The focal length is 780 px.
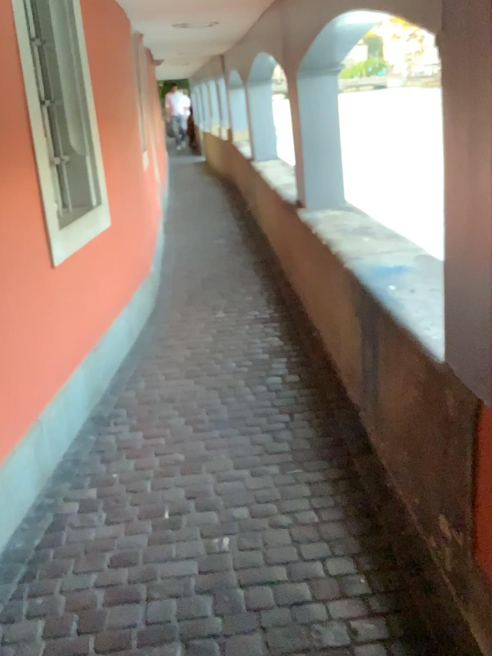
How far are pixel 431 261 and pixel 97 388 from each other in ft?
5.54

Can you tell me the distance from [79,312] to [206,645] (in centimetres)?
195

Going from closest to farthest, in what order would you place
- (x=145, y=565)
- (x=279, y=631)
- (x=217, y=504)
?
(x=279, y=631) < (x=145, y=565) < (x=217, y=504)

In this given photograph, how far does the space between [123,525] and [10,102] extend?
1593 millimetres

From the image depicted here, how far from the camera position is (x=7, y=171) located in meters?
2.82

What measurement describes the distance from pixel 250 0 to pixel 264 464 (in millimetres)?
2974

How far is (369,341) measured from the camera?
293cm

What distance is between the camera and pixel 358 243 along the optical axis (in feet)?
12.3

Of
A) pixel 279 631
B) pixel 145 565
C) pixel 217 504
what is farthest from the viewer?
pixel 217 504

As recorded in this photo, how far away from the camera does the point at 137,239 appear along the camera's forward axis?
4.95 metres

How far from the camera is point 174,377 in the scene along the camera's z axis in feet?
13.2

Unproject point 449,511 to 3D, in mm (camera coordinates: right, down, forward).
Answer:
(567, 511, 2181)

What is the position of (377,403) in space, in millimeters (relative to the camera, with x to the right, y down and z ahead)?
(487, 278, 2901)

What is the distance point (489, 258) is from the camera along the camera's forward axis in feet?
5.66

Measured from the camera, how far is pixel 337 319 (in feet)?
12.8

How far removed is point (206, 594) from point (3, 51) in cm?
203

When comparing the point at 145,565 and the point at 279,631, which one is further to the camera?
the point at 145,565

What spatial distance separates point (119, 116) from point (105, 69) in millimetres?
295

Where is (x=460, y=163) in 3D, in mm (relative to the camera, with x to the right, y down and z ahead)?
(509, -390, 1832)

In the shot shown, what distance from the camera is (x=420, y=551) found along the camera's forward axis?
2351 millimetres

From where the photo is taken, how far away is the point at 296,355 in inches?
163
